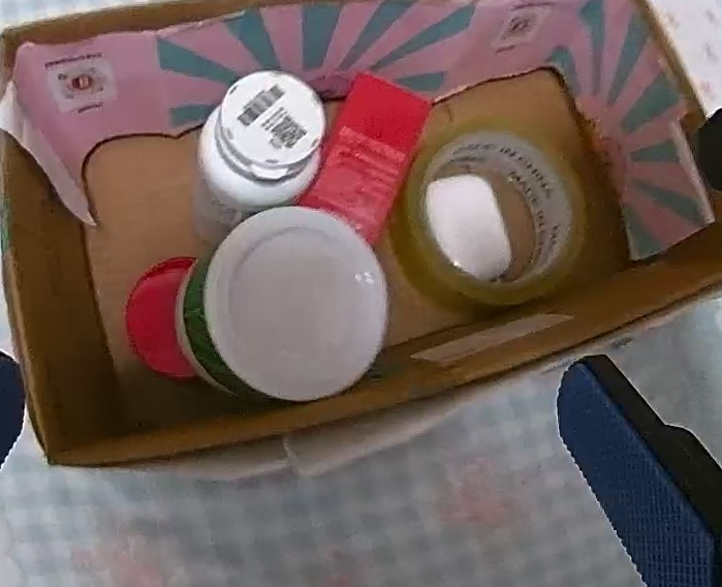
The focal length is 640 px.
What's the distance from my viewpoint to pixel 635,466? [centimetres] 9.8
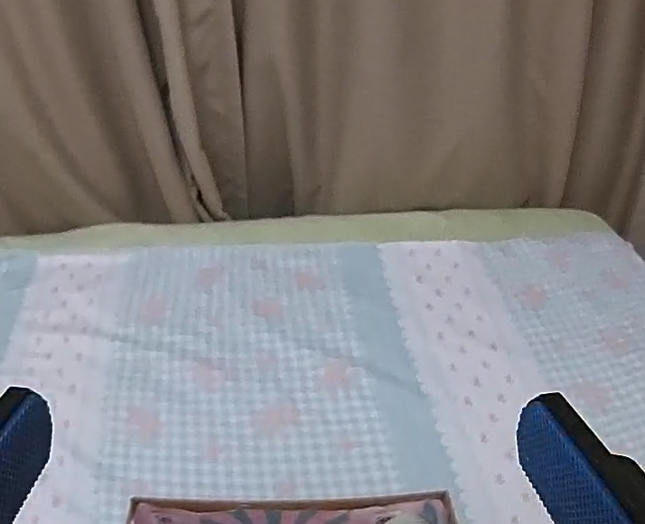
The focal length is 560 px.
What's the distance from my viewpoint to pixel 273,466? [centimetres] 62.2
